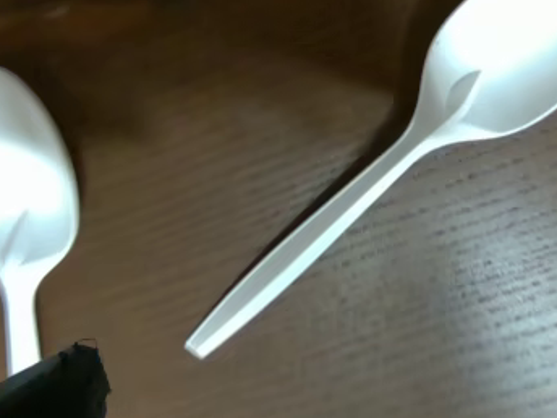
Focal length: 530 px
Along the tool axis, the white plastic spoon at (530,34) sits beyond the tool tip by 0.066 m.
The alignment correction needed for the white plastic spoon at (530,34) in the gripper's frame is 0.048 m to the right and 0.049 m up.
